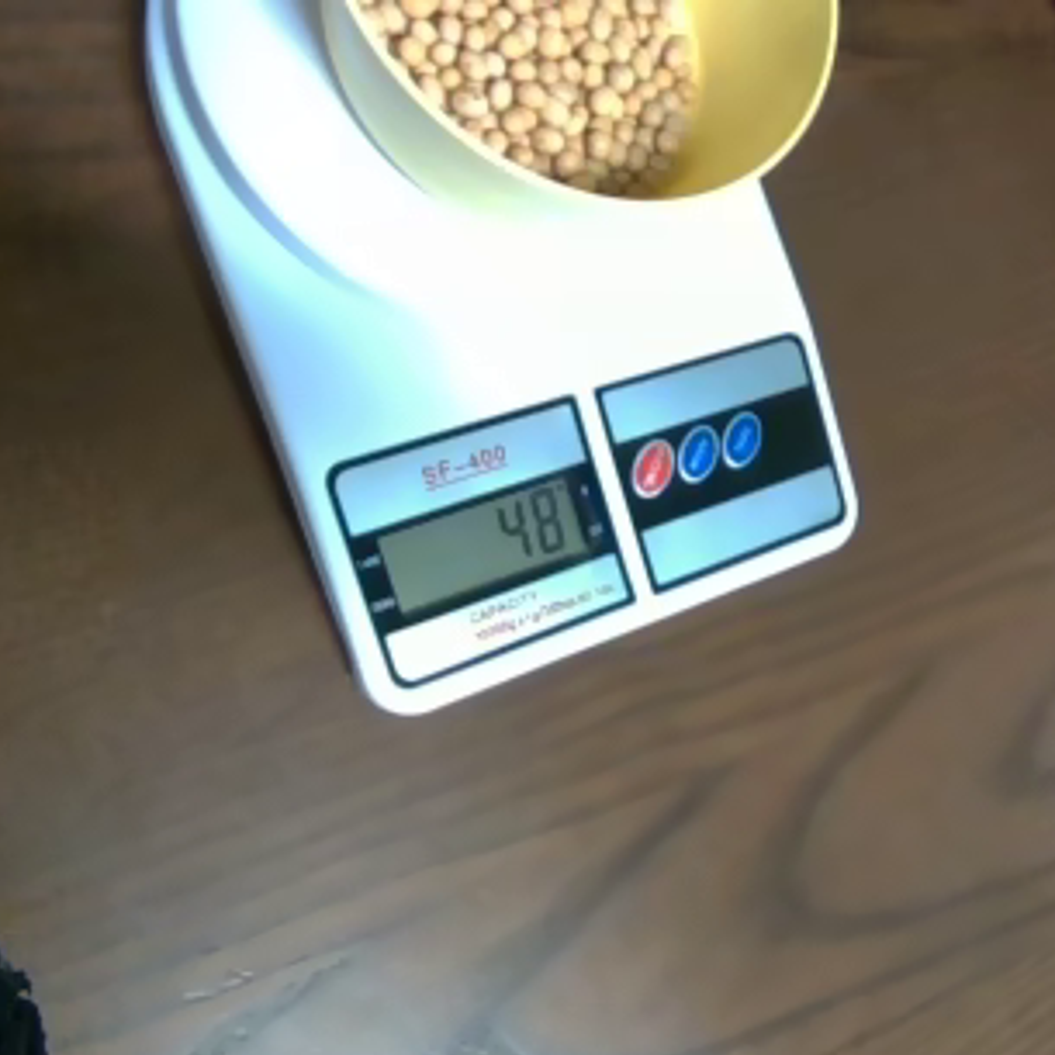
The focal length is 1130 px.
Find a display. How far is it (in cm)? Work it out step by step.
Pixel: (510, 534)
Edge pixels: (393, 576), (577, 512)
Size in the image = √((577 − 393)² + (576 − 512)²) = 195 px
Real size ≈ 5.0 cm
Distance from the camera = focal length × real size ÷ size in the image = 1130 × 5.0 ÷ 195 = 29.0 cm
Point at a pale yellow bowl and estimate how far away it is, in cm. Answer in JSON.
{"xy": [402, 122], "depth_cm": 22.2}
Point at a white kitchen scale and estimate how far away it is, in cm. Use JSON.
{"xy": [541, 385], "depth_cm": 28.2}
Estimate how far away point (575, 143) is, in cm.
26.5
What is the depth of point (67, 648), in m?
0.254
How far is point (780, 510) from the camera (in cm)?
31.2
